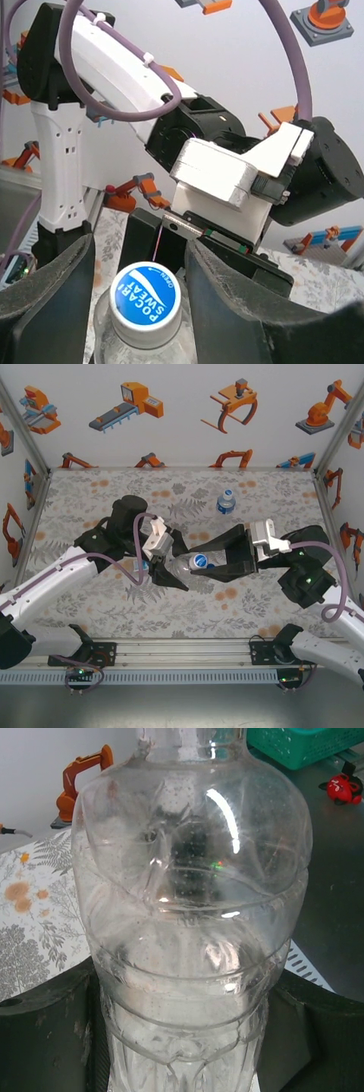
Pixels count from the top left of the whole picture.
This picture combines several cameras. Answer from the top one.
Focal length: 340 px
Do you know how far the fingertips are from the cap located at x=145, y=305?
Approx. 0.027m.
